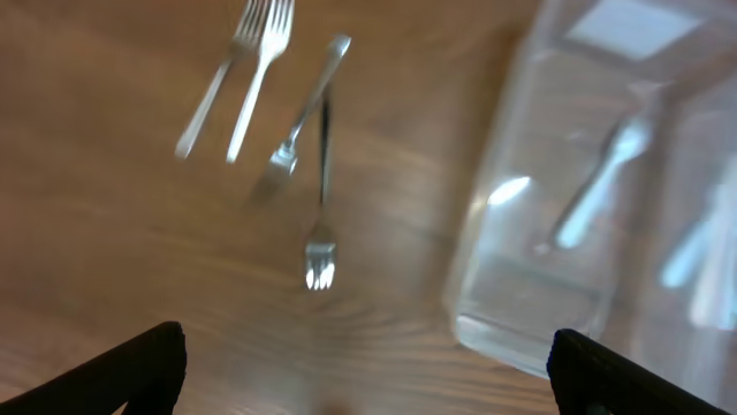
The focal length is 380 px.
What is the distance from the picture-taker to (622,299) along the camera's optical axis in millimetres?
374

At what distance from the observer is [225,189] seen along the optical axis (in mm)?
372

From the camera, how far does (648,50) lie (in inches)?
13.90

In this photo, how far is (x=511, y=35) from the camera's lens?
0.39 meters

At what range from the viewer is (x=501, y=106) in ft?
1.26

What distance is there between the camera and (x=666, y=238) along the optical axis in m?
0.38

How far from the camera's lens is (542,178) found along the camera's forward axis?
381mm

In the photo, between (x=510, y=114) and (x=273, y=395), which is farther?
(x=510, y=114)

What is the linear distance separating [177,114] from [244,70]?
8.1 cm

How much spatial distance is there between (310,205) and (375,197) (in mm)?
66

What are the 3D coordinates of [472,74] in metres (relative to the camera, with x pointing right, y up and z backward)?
(0.107, 0.139, -0.386)

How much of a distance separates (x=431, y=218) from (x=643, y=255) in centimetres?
22.1

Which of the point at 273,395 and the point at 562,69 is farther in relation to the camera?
the point at 562,69

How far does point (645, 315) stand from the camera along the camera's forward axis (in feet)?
1.23

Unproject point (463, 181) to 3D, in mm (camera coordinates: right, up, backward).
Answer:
(95, 28, -379)

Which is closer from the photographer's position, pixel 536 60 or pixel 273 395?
pixel 273 395

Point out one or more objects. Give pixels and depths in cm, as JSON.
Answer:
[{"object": "metal forks", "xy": [241, 47], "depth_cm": 38.0}]

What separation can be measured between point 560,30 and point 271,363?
0.43m
